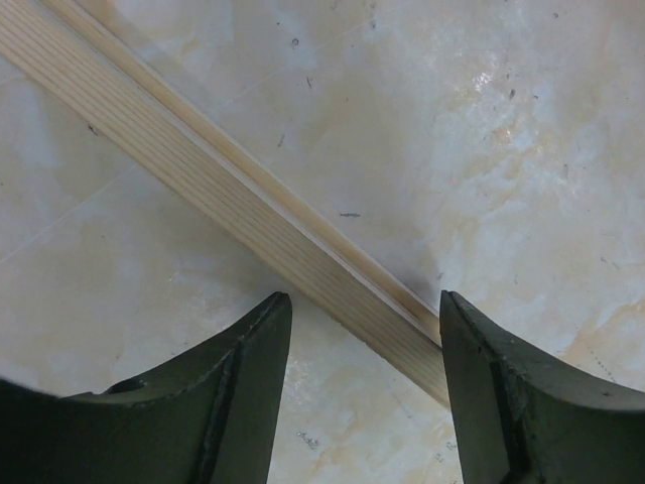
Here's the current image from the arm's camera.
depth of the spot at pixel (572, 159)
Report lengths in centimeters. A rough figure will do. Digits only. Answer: 14
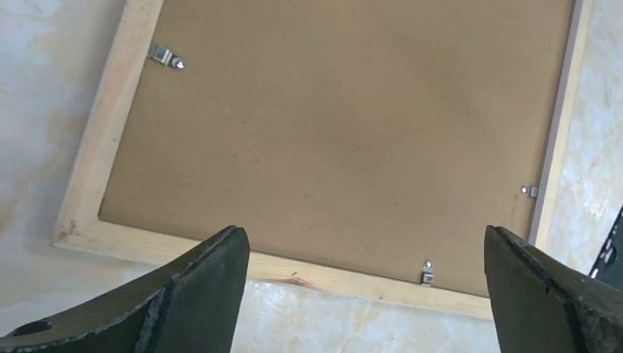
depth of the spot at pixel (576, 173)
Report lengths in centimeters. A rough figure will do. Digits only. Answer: 41
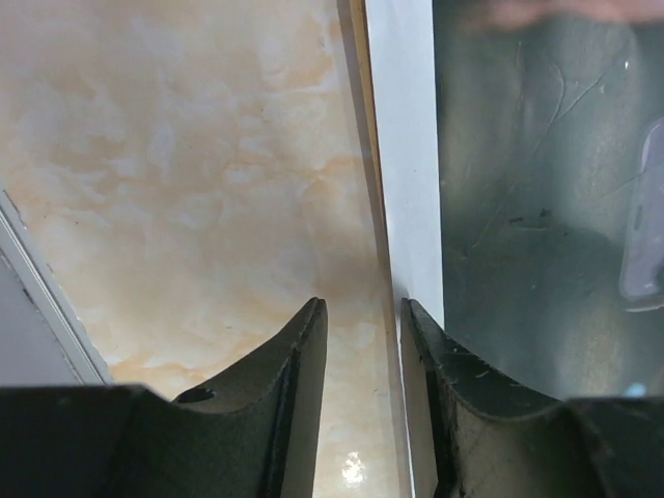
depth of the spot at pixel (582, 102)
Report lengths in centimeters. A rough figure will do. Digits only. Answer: 12
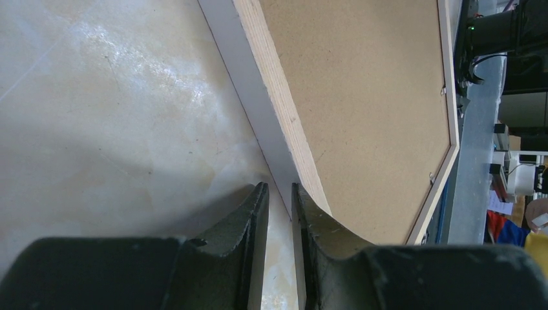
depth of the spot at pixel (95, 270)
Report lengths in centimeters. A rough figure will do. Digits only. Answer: 3
